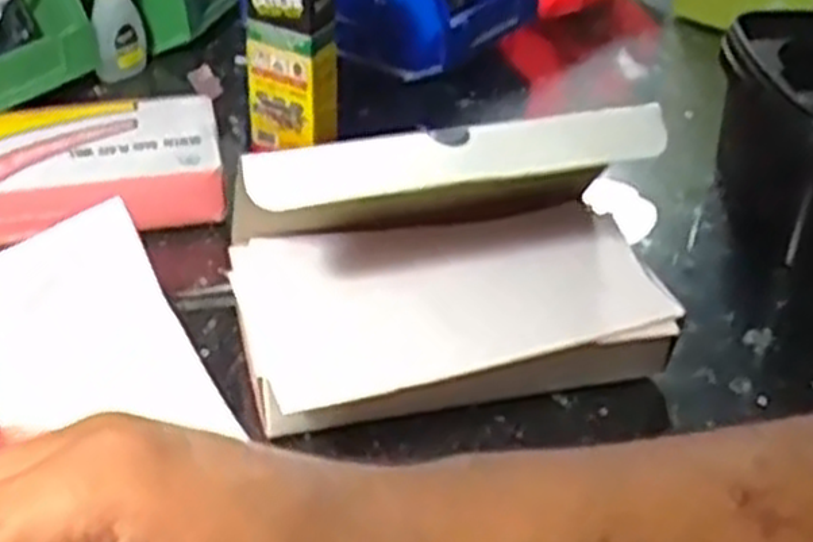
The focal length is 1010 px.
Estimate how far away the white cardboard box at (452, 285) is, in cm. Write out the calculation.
Endpoints: (249, 371), (684, 308)
True size ≈ 15.8 cm
Size in pixels = sqrt((684 - 249)^2 + (371 - 308)^2) = 440 px
Depth = focal length * true size / size in pixels = 1010 * 15.8 / 440 = 36.3 cm
